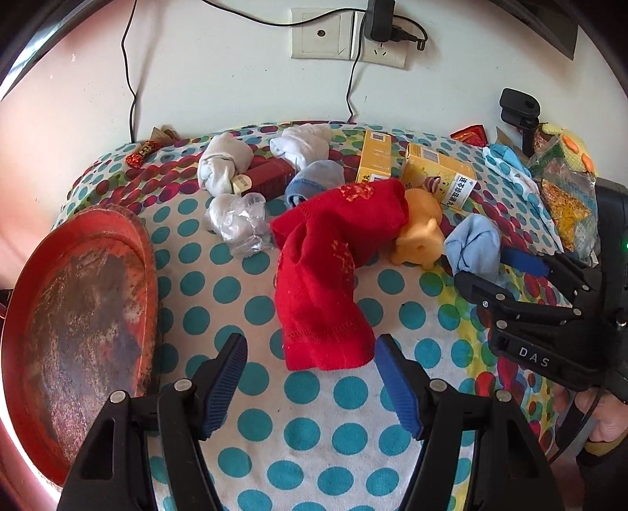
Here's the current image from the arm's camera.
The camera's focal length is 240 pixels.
Estimate, in the real 3D scene, the distance from the polka-dot bench @ (x=314, y=432) to the spot at (x=396, y=139).
Answer: 38.4 centimeters.
depth from camera for the polka-dot bench @ (x=314, y=432)
Answer: 13.4 centimeters.
Give me the range from the camera to the spot at (x=314, y=434).
Answer: 13.4 centimeters.
When you look at this photo, can you tell me which of the two, the spot at (x=396, y=139) or the spot at (x=138, y=213), is positioned farther away from the camera that took it?
Answer: The spot at (x=396, y=139).
Determine whether the spot at (x=291, y=70) or the spot at (x=276, y=340) is closer to the camera.
Answer: The spot at (x=276, y=340).
How much distance lies between the spot at (x=138, y=213) and the spot at (x=314, y=434), point to point?
Answer: 29.3 centimeters.
Checking: how far is the spot at (x=247, y=127) from my camera right now?
Answer: 32.6 centimeters.
